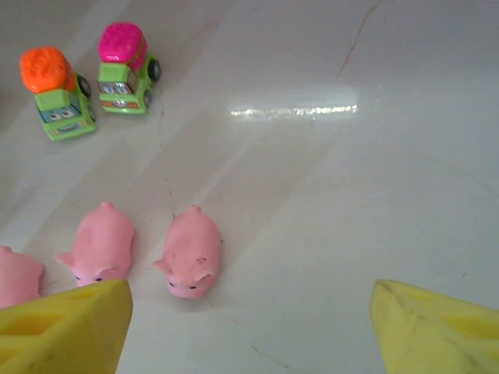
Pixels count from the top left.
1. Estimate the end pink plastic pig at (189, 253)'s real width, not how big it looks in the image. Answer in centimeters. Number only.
3.3
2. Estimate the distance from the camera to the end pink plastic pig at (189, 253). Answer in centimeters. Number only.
15.9
